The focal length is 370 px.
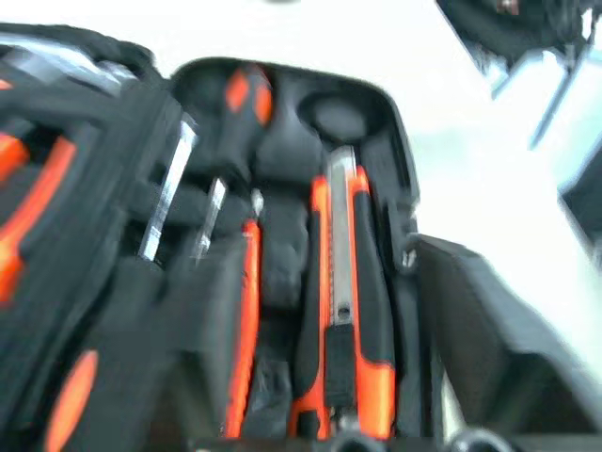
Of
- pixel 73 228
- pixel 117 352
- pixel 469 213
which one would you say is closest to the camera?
pixel 117 352

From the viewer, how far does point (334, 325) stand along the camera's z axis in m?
0.139

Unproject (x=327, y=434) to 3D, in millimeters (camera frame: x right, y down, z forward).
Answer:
(9, 66, 117)

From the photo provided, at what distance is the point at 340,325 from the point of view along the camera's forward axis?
138mm

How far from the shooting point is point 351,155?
0.648 feet

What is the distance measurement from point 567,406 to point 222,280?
66 millimetres

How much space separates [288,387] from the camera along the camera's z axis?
0.423 ft

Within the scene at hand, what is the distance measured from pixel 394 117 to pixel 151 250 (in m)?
0.149

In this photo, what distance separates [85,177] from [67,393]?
87mm

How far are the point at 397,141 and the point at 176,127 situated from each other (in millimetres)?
119

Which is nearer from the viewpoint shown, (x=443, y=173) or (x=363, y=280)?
(x=363, y=280)

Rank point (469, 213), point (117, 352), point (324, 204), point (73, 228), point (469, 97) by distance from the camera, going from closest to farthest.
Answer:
point (117, 352), point (73, 228), point (324, 204), point (469, 213), point (469, 97)

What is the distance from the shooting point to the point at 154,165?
0.566 feet

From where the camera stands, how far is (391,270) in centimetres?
15.5

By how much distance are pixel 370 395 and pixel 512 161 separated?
0.647 feet

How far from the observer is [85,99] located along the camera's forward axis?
0.615ft

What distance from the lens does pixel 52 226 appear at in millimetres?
140

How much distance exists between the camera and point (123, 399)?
6.4 cm

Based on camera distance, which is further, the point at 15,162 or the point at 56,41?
the point at 56,41

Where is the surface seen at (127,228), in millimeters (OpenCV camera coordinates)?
(-71, 0, 152)

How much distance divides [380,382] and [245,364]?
0.046 meters

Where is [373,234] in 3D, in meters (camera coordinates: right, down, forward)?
(0.032, 0.003, 0.164)
